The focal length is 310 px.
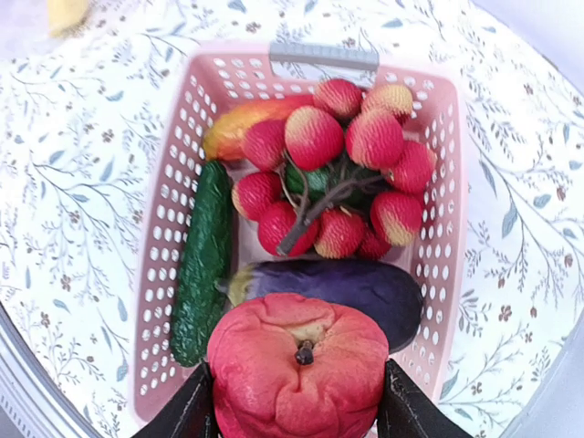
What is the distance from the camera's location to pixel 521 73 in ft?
0.905

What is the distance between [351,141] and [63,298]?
333mm

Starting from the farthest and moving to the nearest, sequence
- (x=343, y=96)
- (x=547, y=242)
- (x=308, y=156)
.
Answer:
(x=547, y=242)
(x=343, y=96)
(x=308, y=156)

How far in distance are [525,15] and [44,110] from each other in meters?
0.651

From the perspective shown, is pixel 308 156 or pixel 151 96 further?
pixel 151 96

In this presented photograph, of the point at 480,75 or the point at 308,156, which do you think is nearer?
the point at 308,156

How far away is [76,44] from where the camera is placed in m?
0.321

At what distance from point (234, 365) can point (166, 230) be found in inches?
6.39

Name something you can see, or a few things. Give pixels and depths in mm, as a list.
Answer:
- pepper (297,360): 80 mm

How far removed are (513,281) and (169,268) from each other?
311 millimetres

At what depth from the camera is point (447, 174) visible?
20.4 centimetres

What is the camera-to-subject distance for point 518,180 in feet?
0.855

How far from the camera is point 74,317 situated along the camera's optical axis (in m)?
0.268

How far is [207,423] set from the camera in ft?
0.259

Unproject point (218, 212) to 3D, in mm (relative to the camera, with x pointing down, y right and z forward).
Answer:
(-4, -57, 233)

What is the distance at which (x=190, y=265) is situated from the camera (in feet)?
0.740

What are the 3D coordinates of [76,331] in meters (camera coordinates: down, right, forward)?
(0.125, -0.237, 0.266)

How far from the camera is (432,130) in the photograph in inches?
9.23
